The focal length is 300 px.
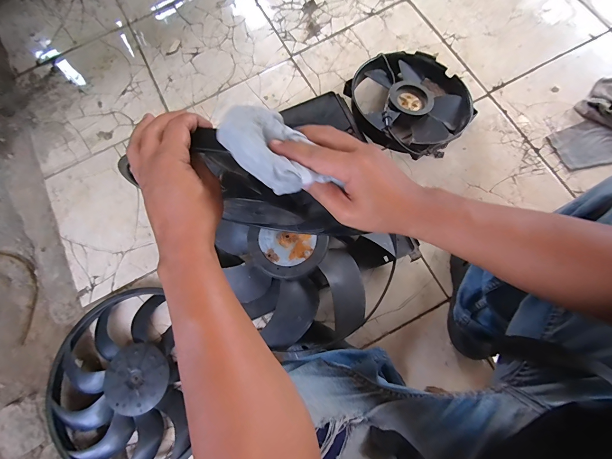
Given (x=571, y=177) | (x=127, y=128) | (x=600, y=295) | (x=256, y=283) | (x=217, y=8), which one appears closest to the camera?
(x=600, y=295)

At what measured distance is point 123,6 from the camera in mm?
937

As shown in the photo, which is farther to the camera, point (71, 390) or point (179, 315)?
point (71, 390)

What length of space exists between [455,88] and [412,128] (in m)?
0.181

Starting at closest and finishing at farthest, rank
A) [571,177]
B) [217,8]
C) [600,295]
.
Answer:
[600,295] < [571,177] < [217,8]

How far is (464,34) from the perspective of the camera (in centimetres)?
83.8

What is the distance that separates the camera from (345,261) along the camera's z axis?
25.57 inches

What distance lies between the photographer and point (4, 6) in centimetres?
91.3

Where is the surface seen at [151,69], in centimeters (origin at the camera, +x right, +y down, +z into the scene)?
(-45.6, -47.2, 88.4)

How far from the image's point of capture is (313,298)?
25.36 inches

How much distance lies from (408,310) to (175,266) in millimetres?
574

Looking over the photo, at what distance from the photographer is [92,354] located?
2.297ft

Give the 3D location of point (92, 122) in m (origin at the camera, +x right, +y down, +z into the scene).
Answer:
(-0.606, -0.304, 0.849)

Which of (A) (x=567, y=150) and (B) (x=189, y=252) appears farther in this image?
(A) (x=567, y=150)

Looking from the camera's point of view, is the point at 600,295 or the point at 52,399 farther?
the point at 52,399

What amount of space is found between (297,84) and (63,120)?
26.46 inches

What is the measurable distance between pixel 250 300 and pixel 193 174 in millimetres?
434

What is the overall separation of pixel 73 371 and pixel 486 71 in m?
1.264

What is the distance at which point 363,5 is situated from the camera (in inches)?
35.32

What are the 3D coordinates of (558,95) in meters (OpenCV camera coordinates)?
(0.660, -0.350, 0.782)

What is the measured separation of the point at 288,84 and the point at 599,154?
805 millimetres

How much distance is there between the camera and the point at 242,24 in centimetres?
91.6

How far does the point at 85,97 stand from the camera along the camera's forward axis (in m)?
0.866
